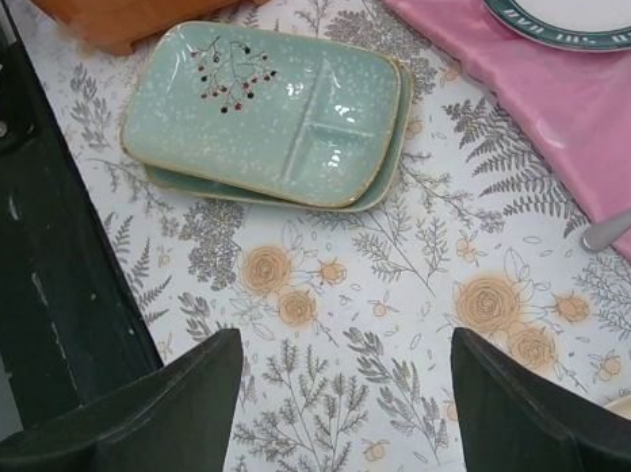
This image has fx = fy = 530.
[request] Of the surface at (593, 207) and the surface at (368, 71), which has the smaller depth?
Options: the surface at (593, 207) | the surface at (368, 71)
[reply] the surface at (593, 207)
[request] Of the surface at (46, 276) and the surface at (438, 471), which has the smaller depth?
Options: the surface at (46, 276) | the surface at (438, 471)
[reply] the surface at (438, 471)
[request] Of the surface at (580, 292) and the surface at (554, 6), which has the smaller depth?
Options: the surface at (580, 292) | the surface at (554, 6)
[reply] the surface at (580, 292)
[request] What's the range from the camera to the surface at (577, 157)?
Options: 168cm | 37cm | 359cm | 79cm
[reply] 37cm
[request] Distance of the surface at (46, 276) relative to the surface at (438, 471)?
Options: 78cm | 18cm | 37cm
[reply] 37cm
